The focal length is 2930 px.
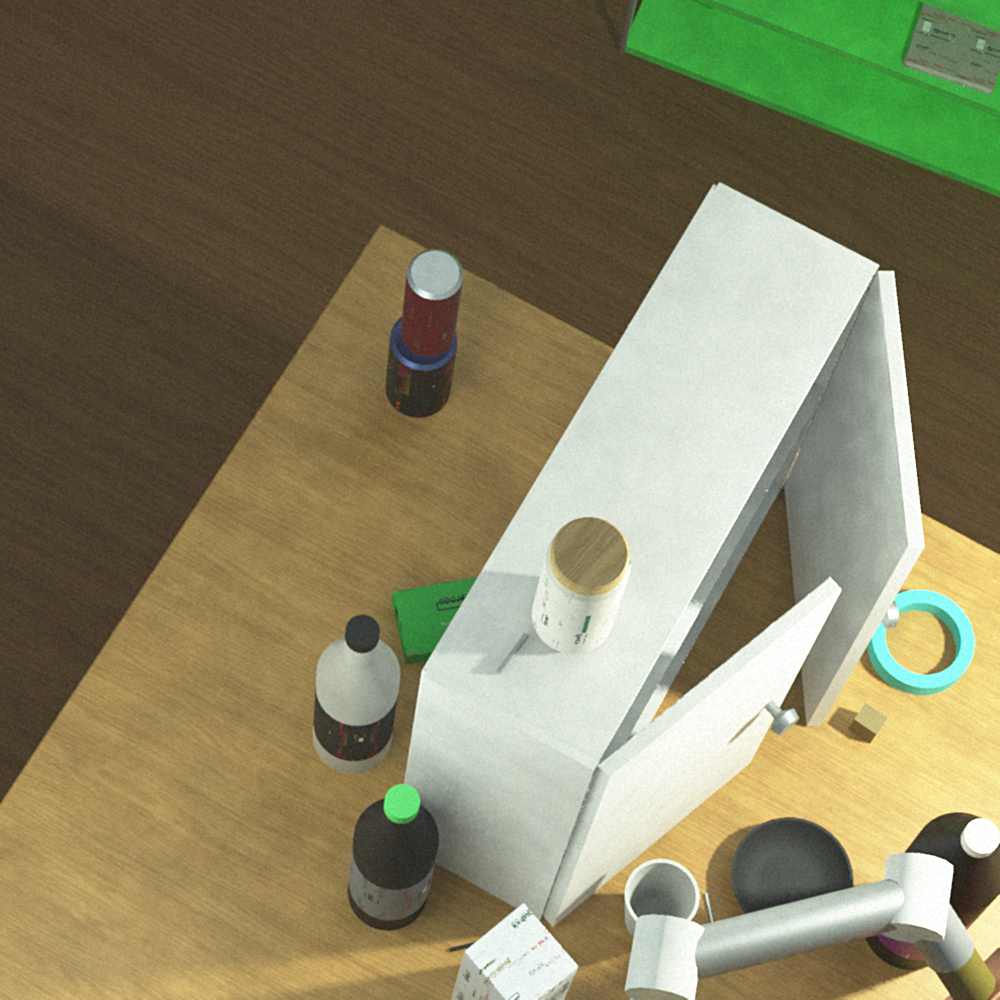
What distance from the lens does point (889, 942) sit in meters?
2.726

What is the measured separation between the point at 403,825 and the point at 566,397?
0.624 m

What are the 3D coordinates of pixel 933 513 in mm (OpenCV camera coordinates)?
(554, 17, 3743)

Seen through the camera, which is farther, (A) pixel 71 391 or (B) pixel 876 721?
(A) pixel 71 391

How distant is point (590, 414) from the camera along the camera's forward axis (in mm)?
2437

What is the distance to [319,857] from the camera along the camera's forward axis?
2.773 meters

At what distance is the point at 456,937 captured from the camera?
9.036 ft

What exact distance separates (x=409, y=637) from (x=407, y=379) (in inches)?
10.00

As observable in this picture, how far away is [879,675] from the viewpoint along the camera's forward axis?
9.471ft

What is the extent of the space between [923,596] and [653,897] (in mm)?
410

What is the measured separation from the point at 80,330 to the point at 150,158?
265 mm

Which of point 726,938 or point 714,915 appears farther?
point 714,915

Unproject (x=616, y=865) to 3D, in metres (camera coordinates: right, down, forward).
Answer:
(0.109, 0.342, 2.739)

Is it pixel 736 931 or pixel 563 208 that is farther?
pixel 563 208

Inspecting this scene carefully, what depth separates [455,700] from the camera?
2347 millimetres

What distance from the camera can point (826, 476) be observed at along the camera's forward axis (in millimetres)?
2741

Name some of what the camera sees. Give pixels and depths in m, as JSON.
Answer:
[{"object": "bottle", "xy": [355, 698], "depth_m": 2.622}, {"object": "bowl", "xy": [788, 864], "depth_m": 2.802}]

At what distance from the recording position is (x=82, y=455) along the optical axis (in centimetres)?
368.3
